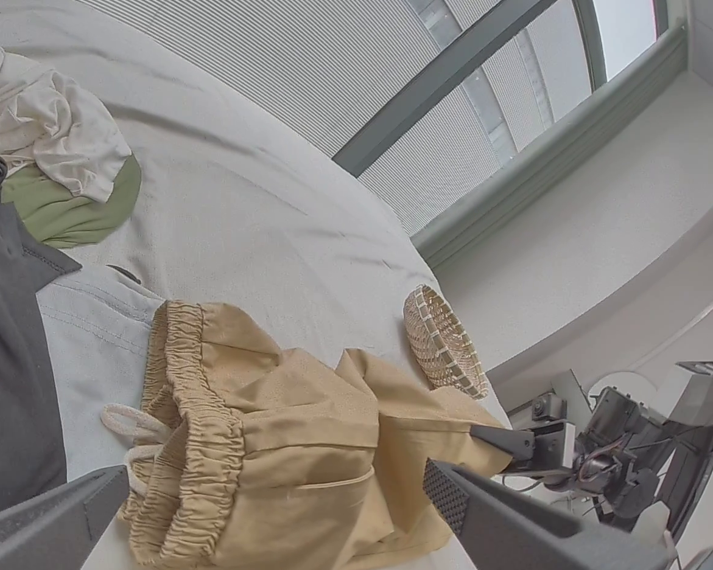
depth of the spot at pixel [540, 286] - 195 cm.
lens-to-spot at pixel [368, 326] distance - 56 cm.
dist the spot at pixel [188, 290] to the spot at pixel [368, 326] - 34 cm.
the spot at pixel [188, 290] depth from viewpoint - 28 cm.
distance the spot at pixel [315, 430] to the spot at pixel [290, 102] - 136 cm.
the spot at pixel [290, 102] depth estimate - 121 cm.
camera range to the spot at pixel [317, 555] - 17 cm.
